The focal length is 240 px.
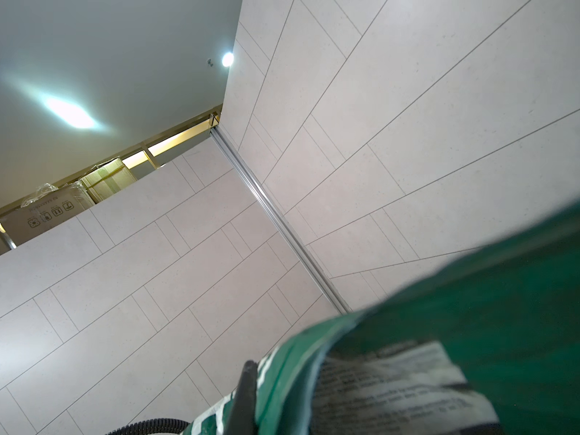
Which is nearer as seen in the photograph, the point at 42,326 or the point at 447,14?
the point at 447,14

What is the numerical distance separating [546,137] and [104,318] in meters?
0.88

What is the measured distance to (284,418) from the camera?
0.202ft

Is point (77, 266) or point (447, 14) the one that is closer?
point (447, 14)

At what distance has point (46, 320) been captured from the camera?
522 millimetres

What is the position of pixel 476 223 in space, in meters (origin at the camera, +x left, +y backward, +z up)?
(-0.289, -0.422, -0.011)

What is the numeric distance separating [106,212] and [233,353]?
1.750 ft

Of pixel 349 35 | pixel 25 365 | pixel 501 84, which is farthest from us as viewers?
pixel 25 365

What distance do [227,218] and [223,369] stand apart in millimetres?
423

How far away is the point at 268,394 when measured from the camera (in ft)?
0.25

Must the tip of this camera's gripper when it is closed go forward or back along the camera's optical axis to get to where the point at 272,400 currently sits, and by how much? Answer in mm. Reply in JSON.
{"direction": "back", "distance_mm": 22}

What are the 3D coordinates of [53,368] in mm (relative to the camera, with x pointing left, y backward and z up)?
(567, -499, -337)

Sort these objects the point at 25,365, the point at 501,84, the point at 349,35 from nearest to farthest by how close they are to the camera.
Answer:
the point at 501,84 → the point at 349,35 → the point at 25,365

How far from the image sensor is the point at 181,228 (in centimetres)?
72.2

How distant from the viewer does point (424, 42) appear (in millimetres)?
356

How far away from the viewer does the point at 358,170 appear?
1.745 ft

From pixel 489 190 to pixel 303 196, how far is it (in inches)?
15.92

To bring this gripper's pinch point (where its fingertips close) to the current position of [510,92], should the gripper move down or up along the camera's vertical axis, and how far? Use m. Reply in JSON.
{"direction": "up", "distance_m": 0.187}

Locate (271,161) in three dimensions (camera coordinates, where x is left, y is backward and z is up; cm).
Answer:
(6.0, -72.9, 15.0)

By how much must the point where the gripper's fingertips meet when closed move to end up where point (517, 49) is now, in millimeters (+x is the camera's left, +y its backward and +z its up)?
(-248, -211, 220)

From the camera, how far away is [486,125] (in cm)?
35.1

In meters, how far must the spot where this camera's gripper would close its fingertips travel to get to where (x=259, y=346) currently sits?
0.70

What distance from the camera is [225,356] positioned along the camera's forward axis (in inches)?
26.24

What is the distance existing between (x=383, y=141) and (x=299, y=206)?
32.6 centimetres

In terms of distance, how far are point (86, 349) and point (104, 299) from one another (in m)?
0.12

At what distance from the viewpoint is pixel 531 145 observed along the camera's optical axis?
334 mm

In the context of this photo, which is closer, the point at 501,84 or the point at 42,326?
the point at 501,84
